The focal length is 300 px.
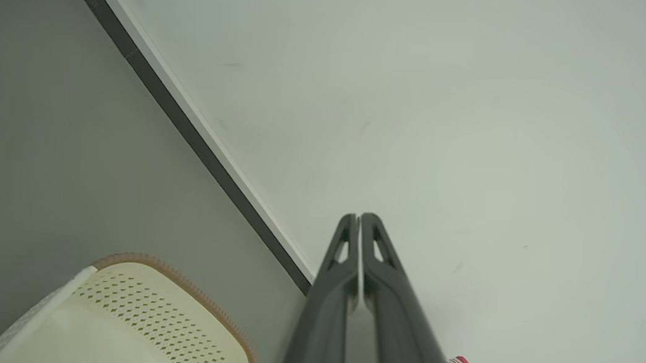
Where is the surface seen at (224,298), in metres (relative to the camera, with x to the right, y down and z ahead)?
(-0.204, 0.246, 0.635)

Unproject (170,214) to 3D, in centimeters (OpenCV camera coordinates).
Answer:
(-29.0, 6.5, 59.9)

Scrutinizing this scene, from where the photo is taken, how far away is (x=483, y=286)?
0.729 meters

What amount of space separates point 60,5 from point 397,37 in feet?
1.879

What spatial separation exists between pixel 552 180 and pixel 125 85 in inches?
33.58

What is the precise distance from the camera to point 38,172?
440mm

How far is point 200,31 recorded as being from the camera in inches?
22.54

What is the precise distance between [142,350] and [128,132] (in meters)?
0.376

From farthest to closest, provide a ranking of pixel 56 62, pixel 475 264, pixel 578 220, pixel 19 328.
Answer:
1. pixel 475 264
2. pixel 578 220
3. pixel 56 62
4. pixel 19 328

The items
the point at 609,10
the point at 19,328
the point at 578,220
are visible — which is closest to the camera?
the point at 19,328

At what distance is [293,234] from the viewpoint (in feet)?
2.533

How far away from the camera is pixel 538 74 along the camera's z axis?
0.479 meters

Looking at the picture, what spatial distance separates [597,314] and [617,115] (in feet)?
1.827

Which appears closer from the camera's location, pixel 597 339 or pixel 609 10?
pixel 609 10

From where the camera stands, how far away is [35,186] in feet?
1.418

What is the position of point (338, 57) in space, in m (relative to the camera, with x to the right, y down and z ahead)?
(0.028, -0.217, 0.541)

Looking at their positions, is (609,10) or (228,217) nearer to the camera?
(609,10)

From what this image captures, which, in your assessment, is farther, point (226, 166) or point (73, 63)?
point (226, 166)

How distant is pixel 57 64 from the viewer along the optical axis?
0.512m

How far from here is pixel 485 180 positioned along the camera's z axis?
0.591m

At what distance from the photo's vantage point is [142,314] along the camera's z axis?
1.448ft

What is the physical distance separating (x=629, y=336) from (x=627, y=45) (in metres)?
0.793

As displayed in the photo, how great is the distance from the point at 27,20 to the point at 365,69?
1.749ft
